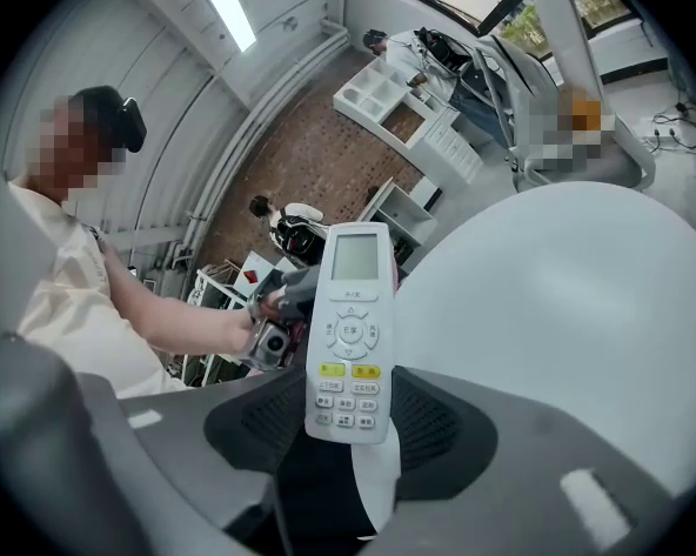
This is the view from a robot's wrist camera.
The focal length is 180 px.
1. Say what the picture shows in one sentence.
A gripper holds a white remote control in a room with several people and white furniture, seen through a wide-angle lens.
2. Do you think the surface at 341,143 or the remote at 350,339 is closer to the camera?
remote at 350,339
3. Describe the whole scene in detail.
A fisheye view shows a gripper with dark pads holding a white remote control with a small screen and several buttons, beside a large smooth white surface. On the left, a person in a light shirt wears a dark device on their head, and other people stand farther back near white shelving units. The room has a brown brick wall or floor area, pale ribbed panels, pipes and a bright strip light.
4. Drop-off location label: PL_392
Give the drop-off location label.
PL_392
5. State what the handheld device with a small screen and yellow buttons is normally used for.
It is used to control an appliance, such as an air conditioner, from a distance.
